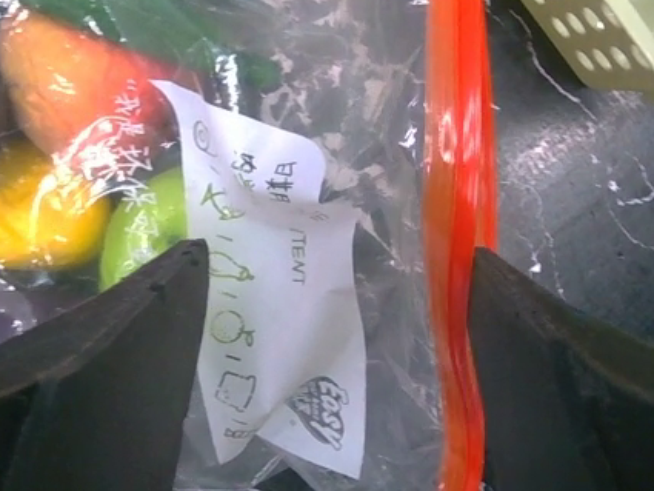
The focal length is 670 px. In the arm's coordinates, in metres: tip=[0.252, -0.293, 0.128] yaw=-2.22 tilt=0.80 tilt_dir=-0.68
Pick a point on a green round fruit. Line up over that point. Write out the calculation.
Green round fruit: pixel (150, 223)
Going straight down, the gripper lands at: (327, 204)
Error right in the picture ≈ -0.051 m
Error up in the picture ≈ 0.003 m
Picture right, in the arm's axes = (cos(yaw), sin(yaw)) = (cos(-2.22), sin(-2.22)) = (-0.605, -0.797)
Picture up, in the arm's axes = (-sin(yaw), cos(yaw)) = (0.797, -0.605)
Move = error right · picture right + error up · picture up = -0.051 · (-0.605, -0.797) + 0.003 · (0.797, -0.605) = (0.033, 0.039) m
New position = tip + move = (0.252, -0.293) + (0.033, 0.039) = (0.285, -0.254) m
Distance to move = √(0.033² + 0.039²) = 0.051 m
Already lined up (within 0.02 m)? 0.051 ≥ 0.02, so no
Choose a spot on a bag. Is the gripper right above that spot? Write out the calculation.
Bag: pixel (90, 42)
Going straight down, the gripper lands at: (327, 204)
Error right in the picture ≈ -0.065 m
Error up in the picture ≈ 0.052 m
Picture right, in the arm's axes = (cos(yaw), sin(yaw)) = (cos(-2.22), sin(-2.22)) = (-0.605, -0.797)
Picture up, in the arm's axes = (-sin(yaw), cos(yaw)) = (0.797, -0.605)
Move = error right · picture right + error up · picture up = -0.065 · (-0.605, -0.797) + 0.052 · (0.797, -0.605) = (0.081, 0.020) m
New position = tip + move = (0.252, -0.293) + (0.081, 0.020) = (0.333, -0.273) m
Distance to move = √(0.081² + 0.020²) = 0.083 m
Lined up (within 0.02 m)? 0.083 ≥ 0.02, so no
